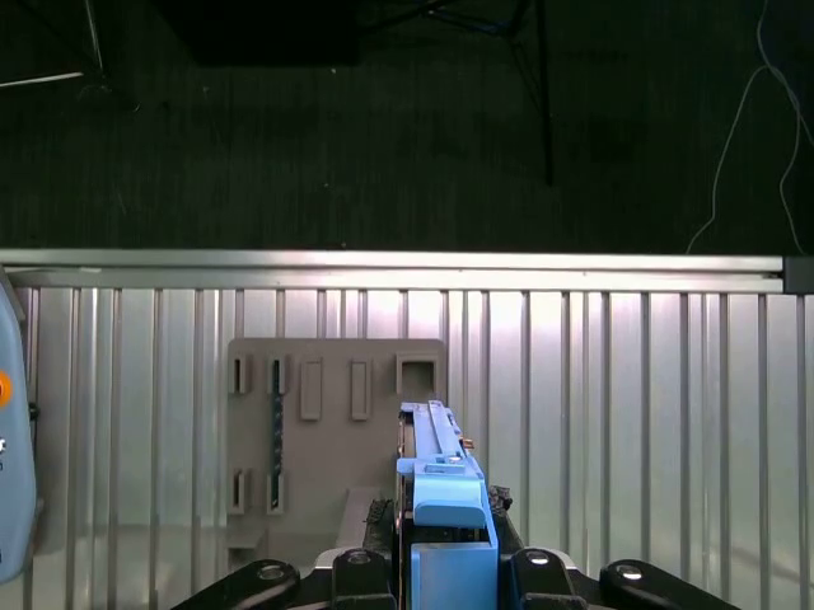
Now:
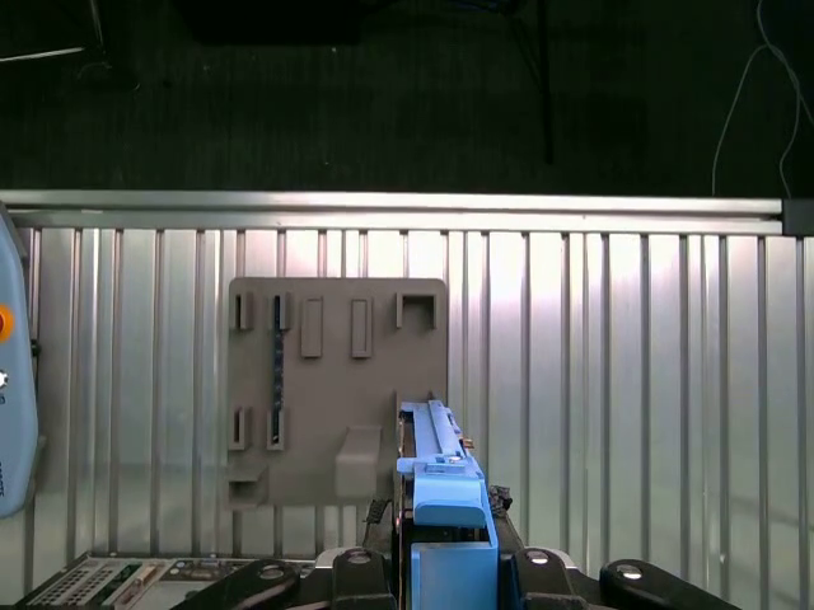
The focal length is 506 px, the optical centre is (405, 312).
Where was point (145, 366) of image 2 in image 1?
[144, 427]
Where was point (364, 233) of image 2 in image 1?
[363, 292]
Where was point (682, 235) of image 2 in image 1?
[683, 294]
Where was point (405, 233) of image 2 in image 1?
[404, 292]
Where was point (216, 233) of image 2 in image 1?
[215, 292]
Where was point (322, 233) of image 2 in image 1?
[321, 292]
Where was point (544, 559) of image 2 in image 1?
on the gripper
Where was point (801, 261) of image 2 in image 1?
[802, 319]
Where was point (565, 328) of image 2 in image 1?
[565, 389]
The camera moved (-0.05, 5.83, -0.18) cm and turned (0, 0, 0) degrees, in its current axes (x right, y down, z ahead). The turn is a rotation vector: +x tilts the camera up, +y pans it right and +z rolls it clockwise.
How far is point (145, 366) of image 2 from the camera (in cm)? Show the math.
Match in image 1: (144, 427)
Lens distortion: small
Corrected for the turn = (144, 427) rotated by (0, 0, 0) degrees = (144, 427)
Disparity in y = 427 - 366 = 61 px
Pixels from centre = 427 - 312 = 115 px
Depth = (focal length * move down - pixels from centre * move ahead) / disparity = (506 * 5.83 - 115 * (-0.18)) / 61 = (2949.98 - (-20.7)) / 61 = 2970.68 / 61 = 48.7 cm
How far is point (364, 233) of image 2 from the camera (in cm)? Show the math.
Match in image 1: (363, 292)
Lens distortion: small
Corrected for the turn = (363, 292) rotated by (0, 0, 0) degrees = (363, 292)
Disparity in y = 292 - 233 = 59 px
Pixels from centre = 292 - 312 = -20 px
Depth = (focal length * move down - pixels from centre * move ahead) / disparity = (506 * 5.83 - (-20) * (-0.18)) / 59 = (2949.98 - 3.6) / 59 = 2946.38 / 59 = 49.9 cm
